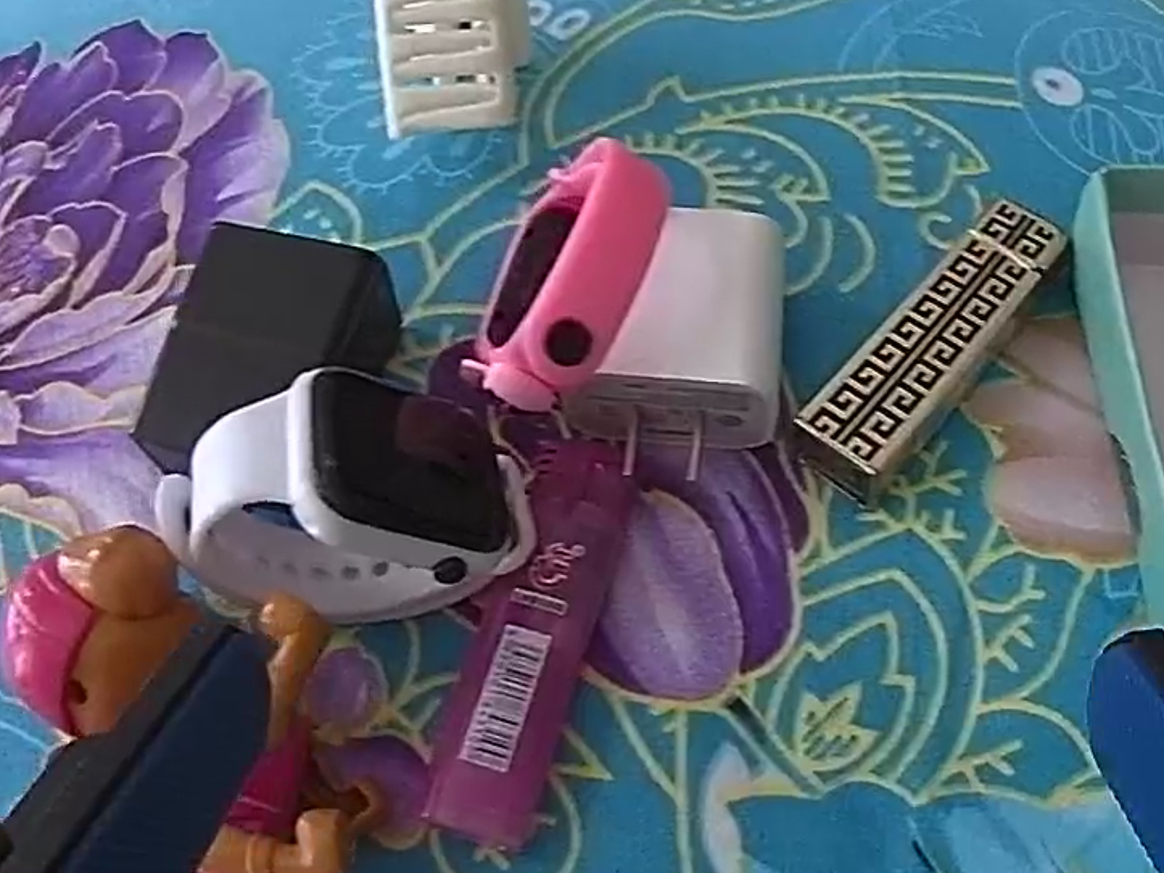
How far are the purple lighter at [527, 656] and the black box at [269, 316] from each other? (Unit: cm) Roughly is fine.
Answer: Close to 8 cm.
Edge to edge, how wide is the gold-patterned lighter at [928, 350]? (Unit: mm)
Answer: Around 22 mm across.
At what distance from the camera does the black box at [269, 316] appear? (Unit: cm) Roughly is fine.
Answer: About 18 cm.
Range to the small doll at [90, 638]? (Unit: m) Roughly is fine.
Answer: The camera is 0.14 m from the small doll at [90, 638].
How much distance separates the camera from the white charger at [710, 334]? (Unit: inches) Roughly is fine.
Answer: Maybe 7 in.
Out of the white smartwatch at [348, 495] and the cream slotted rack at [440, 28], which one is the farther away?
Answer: The cream slotted rack is more distant.
